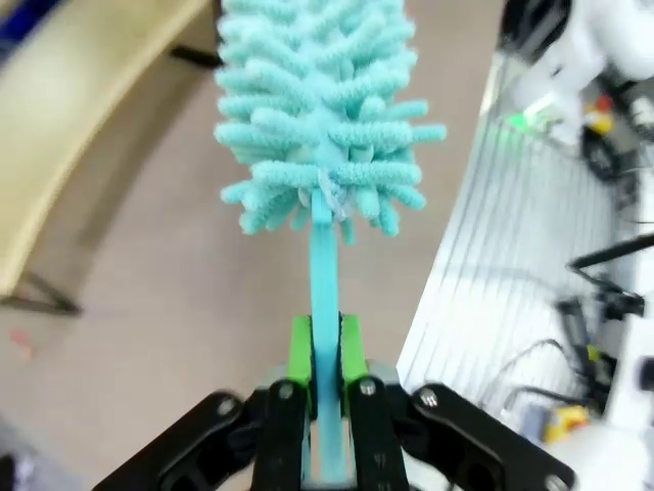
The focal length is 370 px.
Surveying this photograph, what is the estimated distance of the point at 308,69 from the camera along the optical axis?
0.363ft

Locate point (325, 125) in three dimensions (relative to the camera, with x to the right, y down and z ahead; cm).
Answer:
(-0.1, -4.0, 11.5)

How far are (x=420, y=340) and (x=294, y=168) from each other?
556 millimetres

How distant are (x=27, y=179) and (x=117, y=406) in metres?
0.288

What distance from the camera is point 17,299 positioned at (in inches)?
10.23

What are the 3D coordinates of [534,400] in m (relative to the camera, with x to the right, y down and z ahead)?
(0.408, 0.294, 0.609)

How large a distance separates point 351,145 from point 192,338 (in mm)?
371

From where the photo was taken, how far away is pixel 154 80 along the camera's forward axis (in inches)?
18.73

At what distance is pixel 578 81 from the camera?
1.921 feet

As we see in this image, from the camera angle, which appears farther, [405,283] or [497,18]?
[497,18]

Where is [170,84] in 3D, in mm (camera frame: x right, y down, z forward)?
(-234, -247, 479)

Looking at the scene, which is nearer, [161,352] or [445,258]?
[161,352]

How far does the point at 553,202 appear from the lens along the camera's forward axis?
71.6cm

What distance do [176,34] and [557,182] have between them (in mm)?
802

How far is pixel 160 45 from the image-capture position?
31.6 cm

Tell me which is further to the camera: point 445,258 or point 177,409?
point 445,258

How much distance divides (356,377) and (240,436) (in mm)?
40

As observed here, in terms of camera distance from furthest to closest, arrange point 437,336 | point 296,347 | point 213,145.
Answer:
point 437,336
point 213,145
point 296,347

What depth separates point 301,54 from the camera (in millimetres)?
111

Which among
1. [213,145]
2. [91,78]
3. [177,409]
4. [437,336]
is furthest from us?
[437,336]

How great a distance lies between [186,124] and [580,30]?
0.735 m

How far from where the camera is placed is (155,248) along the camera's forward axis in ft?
1.414

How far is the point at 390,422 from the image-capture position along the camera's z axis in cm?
8.9
